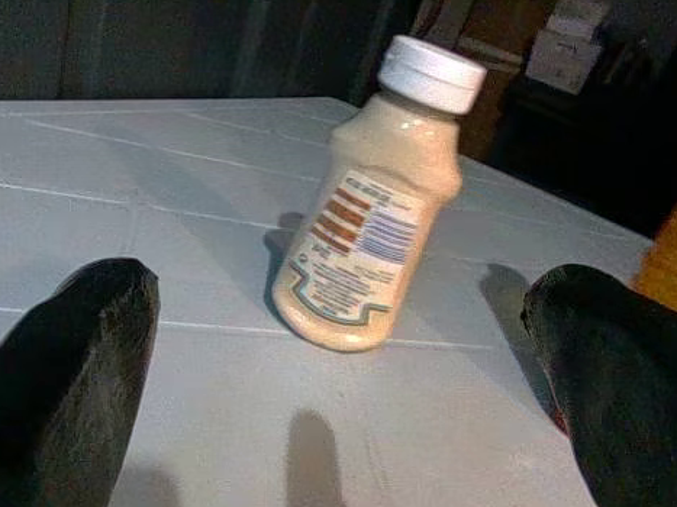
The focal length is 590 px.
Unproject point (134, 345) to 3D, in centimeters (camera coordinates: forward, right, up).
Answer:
(8.5, -3.0, -1.4)

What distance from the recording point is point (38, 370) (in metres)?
0.062

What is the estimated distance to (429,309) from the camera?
34.8 cm

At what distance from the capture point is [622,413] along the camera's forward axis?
0.078 metres

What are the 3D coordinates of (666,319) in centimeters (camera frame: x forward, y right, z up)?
(8.0, 4.3, -0.9)

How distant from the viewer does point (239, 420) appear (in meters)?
0.214

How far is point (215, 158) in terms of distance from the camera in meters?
0.451

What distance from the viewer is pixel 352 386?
0.843 ft

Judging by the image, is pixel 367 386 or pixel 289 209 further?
pixel 289 209

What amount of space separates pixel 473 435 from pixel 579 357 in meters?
0.182

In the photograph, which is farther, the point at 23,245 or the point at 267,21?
the point at 267,21

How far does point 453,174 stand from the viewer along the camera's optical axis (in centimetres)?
24.1

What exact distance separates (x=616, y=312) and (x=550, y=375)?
0.021 m

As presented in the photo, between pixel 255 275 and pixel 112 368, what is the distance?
0.773ft

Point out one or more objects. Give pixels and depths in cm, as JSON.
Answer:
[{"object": "cream bottle", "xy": [368, 238], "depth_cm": 24.5}]

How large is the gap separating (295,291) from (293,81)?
57.0 cm

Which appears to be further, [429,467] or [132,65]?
[132,65]

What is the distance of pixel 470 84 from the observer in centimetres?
22.7
